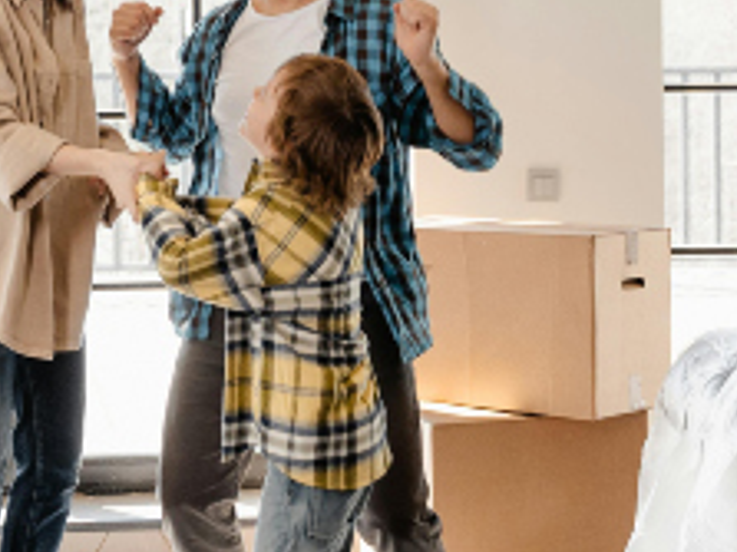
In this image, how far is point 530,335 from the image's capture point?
3.03 meters

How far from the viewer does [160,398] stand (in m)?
3.84

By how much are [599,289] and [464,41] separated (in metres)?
0.84

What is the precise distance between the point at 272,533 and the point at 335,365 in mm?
216

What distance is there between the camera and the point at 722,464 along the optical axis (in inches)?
93.6

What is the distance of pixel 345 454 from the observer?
207 cm

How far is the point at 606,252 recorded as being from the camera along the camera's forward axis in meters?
2.98

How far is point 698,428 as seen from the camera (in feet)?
8.23

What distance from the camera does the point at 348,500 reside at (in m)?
2.13

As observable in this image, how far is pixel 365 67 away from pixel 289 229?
571mm

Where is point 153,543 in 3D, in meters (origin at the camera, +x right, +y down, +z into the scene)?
(-0.43, 0.53, 3.54)

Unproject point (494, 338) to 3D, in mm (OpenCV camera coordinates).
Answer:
(207, 105, 3068)

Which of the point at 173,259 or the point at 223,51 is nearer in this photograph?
the point at 173,259

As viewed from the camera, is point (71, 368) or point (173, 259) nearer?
point (173, 259)

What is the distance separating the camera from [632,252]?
303cm

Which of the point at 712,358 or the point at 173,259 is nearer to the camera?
the point at 173,259

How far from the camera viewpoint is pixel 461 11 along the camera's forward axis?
11.9 feet

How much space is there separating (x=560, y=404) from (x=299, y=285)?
42.2 inches

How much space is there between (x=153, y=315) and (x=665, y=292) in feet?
3.84

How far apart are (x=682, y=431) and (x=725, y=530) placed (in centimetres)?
25

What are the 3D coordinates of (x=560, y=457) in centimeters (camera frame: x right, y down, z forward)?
(32, 30, 308)
